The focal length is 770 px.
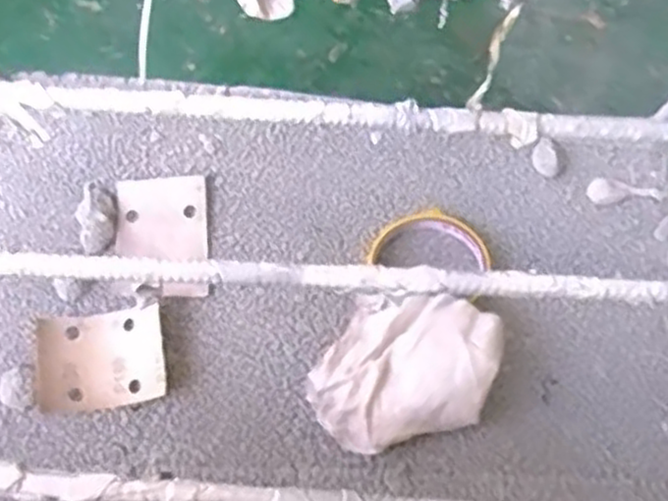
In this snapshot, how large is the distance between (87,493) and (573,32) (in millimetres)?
1246

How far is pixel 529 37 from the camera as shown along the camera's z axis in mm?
1365

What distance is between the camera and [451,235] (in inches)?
23.74

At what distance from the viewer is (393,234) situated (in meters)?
0.602

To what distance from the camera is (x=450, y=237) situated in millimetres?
605

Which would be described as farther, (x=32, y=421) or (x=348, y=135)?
(x=348, y=135)

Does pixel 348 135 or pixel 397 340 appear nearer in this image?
pixel 397 340

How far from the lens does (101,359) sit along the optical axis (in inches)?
21.68

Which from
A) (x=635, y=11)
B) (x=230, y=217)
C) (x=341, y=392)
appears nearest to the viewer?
(x=341, y=392)

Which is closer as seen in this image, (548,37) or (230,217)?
(230,217)

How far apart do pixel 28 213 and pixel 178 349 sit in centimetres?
16.6

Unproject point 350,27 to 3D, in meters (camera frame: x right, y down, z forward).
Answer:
(0.028, -0.388, 1.338)

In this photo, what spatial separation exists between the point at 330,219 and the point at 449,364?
0.154m

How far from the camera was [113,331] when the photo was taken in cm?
56.0

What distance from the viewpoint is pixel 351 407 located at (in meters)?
0.519

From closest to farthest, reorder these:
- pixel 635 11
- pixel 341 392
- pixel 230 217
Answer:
1. pixel 341 392
2. pixel 230 217
3. pixel 635 11

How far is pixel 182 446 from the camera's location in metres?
0.535

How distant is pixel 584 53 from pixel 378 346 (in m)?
1.044

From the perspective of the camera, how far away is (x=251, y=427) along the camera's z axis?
1.772ft

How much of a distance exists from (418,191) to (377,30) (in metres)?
0.811

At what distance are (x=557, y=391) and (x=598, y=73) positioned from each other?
1008 millimetres

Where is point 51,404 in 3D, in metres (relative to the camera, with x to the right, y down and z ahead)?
(-0.200, 0.109, 0.533)

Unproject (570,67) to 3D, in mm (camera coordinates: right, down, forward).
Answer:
(427, -331, 1406)
